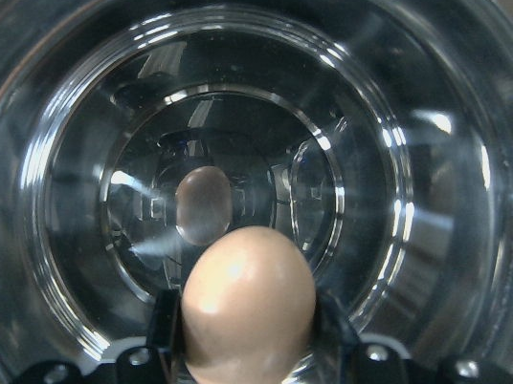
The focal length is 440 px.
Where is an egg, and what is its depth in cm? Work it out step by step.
Location: (248, 298)
Opposite edges: (182, 305), (314, 305)
Size in pixels = 314 - 182 = 132 px
True size ≈ 4.1 cm
Depth = focal length × true size / size in pixels = 440 × 4.1 / 132 = 13.7 cm
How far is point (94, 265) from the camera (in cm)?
22.8
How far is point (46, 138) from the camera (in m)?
0.20
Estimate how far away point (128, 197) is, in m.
0.24
